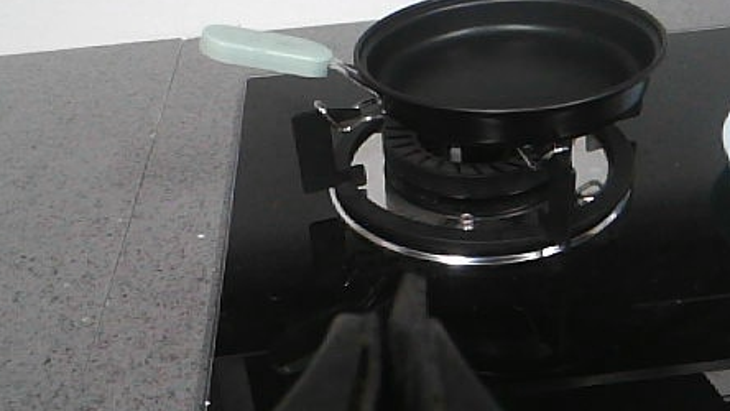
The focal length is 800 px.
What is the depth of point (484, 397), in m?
0.093
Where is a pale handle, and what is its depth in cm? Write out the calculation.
Position in the image: (275, 53)
Endpoints: (200, 40), (330, 61)
Apparent span = √((330 - 200)² + (61 - 40)²) = 132 px
Actual span ≈ 6.3 cm
Distance = focal length · actual span / apparent span = 800 · 6.3 / 132 = 38.2 cm
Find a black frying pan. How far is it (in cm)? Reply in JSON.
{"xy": [510, 66], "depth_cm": 47.8}
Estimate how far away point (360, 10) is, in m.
0.713
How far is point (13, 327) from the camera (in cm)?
40.7
